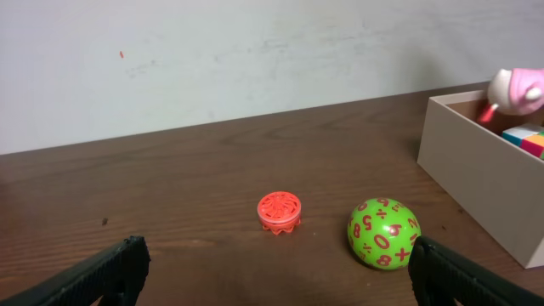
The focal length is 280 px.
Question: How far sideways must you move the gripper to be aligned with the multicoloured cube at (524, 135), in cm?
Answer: Right by 28.2 centimetres.

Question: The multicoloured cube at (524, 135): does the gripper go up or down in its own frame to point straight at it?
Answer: Down.

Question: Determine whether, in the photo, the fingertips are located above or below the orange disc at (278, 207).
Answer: Below.

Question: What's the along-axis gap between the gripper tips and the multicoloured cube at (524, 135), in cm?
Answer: About 21.6 centimetres.

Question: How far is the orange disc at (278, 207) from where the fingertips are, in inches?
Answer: About 9.0 inches.

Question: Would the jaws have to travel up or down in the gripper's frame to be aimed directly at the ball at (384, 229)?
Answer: Down.

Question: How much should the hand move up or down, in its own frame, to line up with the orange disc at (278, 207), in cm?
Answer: Down by 12.6 centimetres.

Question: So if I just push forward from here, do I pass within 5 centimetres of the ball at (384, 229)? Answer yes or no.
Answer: No.

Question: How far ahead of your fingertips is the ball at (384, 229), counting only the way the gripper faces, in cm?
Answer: About 11.2 centimetres.

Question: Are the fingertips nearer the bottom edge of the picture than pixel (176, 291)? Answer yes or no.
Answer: No.

